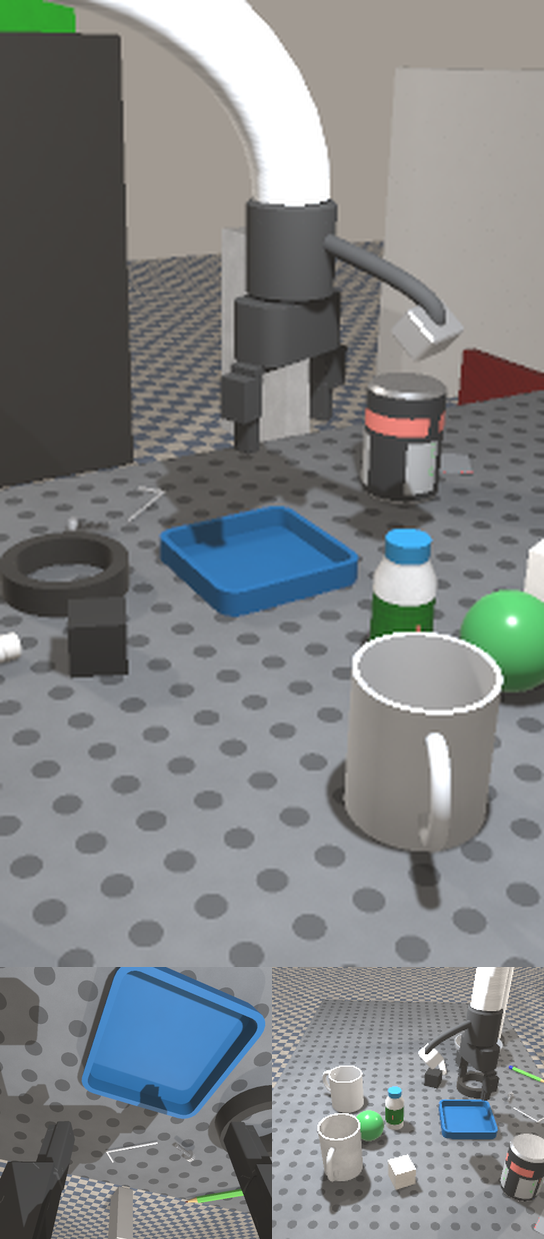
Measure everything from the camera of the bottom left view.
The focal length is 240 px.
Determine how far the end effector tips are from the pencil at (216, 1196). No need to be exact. 13 in
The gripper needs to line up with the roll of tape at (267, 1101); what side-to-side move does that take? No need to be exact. Right 5 in
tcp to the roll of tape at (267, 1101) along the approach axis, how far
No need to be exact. 4 in
